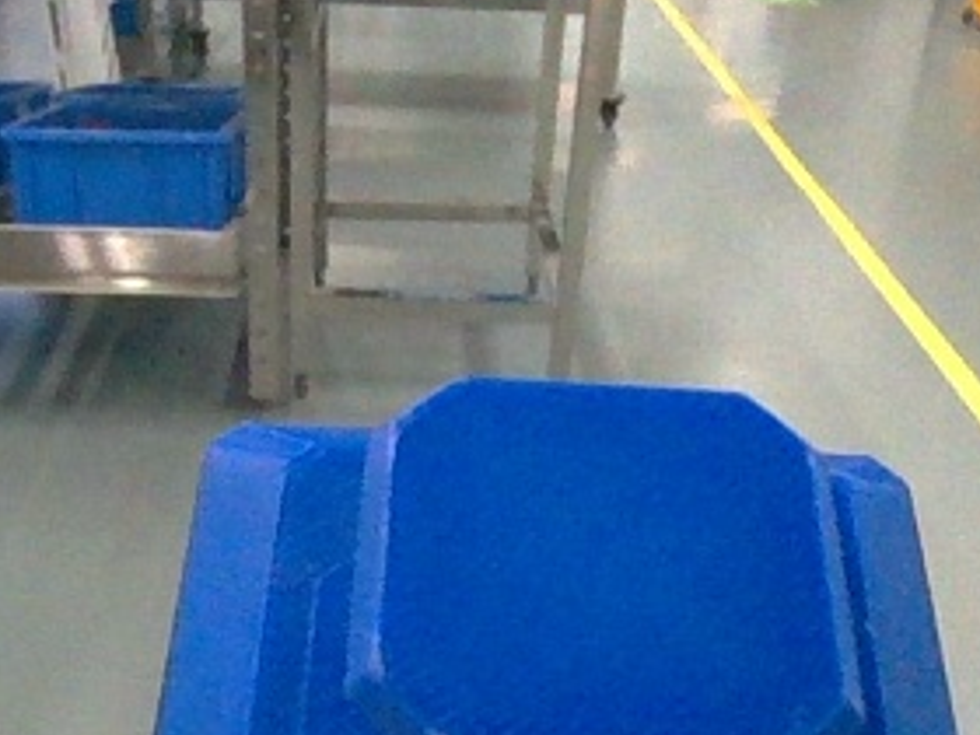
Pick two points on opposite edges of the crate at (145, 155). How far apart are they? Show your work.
Real size ≈ 35.1 cm
Edge pixels: (12, 155), (243, 155)
Size in the image = 243 - 12 = 231 px
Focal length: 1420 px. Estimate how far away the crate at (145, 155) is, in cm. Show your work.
Depth = focal length · real size / size in the image = 1420 · 35.1 / 231 = 215.8 cm
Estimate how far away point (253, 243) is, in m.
2.315
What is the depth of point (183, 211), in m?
2.194
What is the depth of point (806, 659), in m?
0.061
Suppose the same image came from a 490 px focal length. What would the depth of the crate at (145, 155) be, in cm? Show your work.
Depth = focal length · real size / size in the image = 490 · 35.1 / 231 = 74.5 cm
